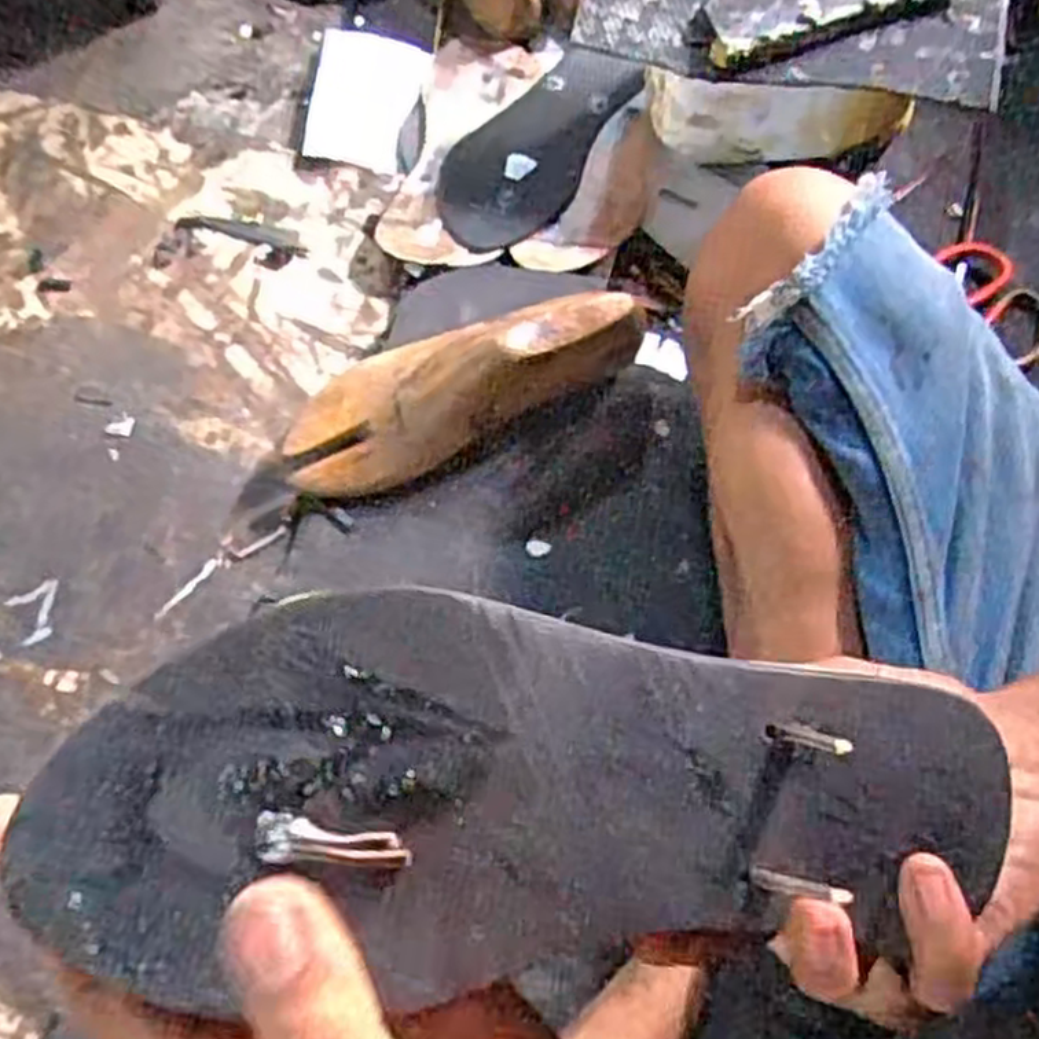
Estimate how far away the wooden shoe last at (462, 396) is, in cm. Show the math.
Edge pixels: (284, 474), (638, 298)
Real size ≈ 23.5 cm
Size in pixels = sqrt((638 - 284)^2 + (474 - 298)^2) = 395 px
Focal length ≈ 1010 px
Depth = focal length * real size / size in pixels = 1010 * 23.5 / 395 = 60.1 cm
